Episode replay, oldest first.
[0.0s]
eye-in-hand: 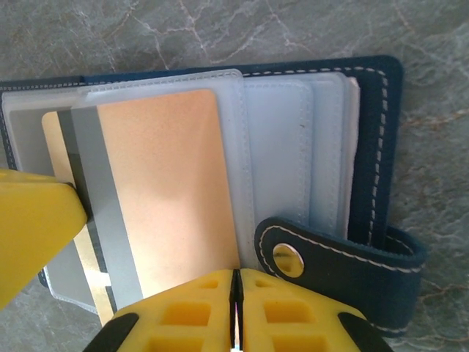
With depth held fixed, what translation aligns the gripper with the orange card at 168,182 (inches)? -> left 0.8, up 1.2
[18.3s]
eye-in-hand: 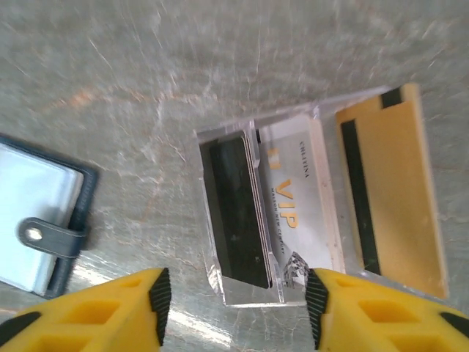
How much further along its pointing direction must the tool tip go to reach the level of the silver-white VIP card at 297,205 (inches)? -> 2.4
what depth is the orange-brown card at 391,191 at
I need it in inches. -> 5.3
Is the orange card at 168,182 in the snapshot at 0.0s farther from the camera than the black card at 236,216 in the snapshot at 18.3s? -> no
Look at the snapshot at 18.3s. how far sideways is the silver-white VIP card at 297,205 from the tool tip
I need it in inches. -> right 1.2
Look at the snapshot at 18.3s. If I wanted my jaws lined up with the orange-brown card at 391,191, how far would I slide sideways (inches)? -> right 2.9
